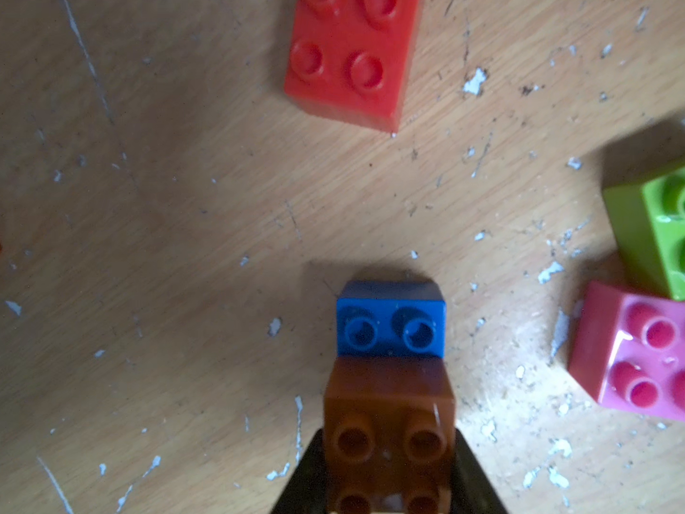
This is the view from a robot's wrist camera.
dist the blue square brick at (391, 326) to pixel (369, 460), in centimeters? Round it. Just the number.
3
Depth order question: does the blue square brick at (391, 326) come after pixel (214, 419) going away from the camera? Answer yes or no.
no
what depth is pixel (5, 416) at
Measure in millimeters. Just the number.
148
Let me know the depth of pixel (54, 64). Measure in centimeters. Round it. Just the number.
12
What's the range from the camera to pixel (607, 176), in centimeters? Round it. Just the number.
9
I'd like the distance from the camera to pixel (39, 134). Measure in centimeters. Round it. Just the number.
13
